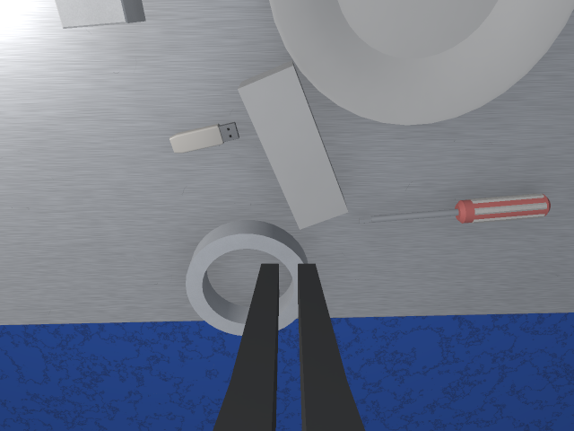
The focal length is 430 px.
Could you work out the distance between the USB stick at x=204, y=137 and pixel x=74, y=135? (in centimeters) Answer: About 9.8 centimeters.
Depth reading at the USB stick at x=204, y=137? (in centimeters) Answer: About 31.5 centimeters.
Is it the case that pixel x=126, y=347 is closer to the camera than the block at x=293, y=144? Yes or no? Answer: No.
Quick check: how far is the block at x=293, y=144 from pixel x=129, y=26? (in centimeters) Answer: About 13.6 centimeters.
Note to self: check how much farther pixel x=387, y=331 is from the camera than pixel x=501, y=46. (in centimeters) Answer: About 109.7 centimeters.
Estimate the real-world distance between pixel x=337, y=296 and pixel x=126, y=347. (in centimeters) Answer: About 121.3 centimeters.
What's the distance to pixel x=129, y=26 from the camera position? (in centimeters) Answer: About 29.0 centimeters.
How much more remote from the camera is pixel x=337, y=296 than pixel x=74, y=135? (in centimeters) Answer: About 6.8 centimeters.
